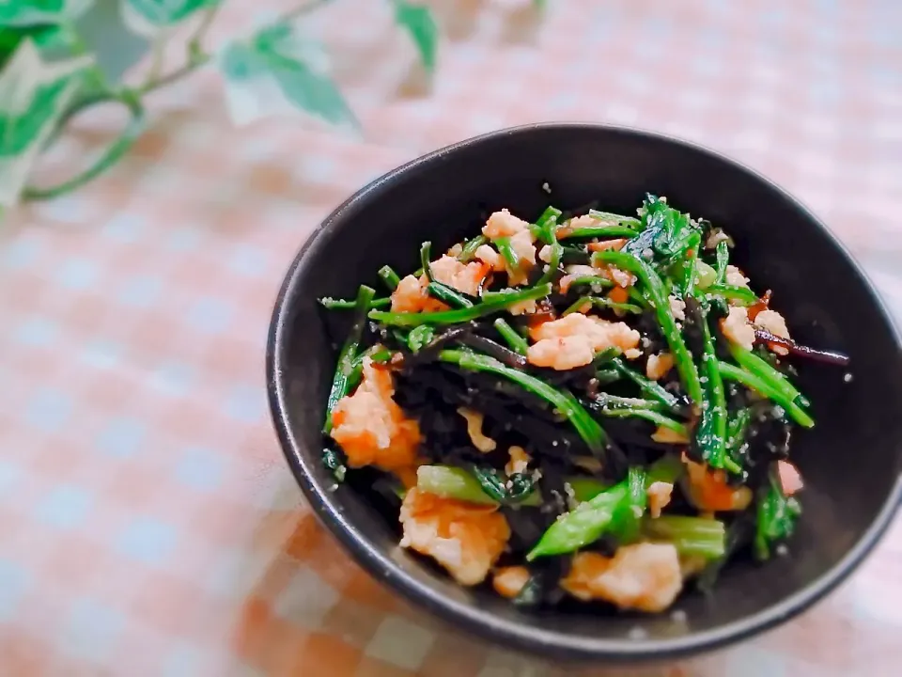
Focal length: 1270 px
**Can you estimate how wide the food in bowl seen at (576, 405) actually is?
(A) 9.0 cm (B) 6.0 cm**
(A)

**How long is the green vegetable stem seen at (459, 312) at its longest point?
(A) 3.5 cm (B) 7.7 cm (C) 1.6 cm**
(A)

**Before I go further, how long is the scrambled egg piece seen at (628, 576) (cm)?**
2.1 cm

**The scrambled egg piece seen at (628, 576) is how far from the camera?
(A) 22.4 cm (B) 38.2 cm**
(A)

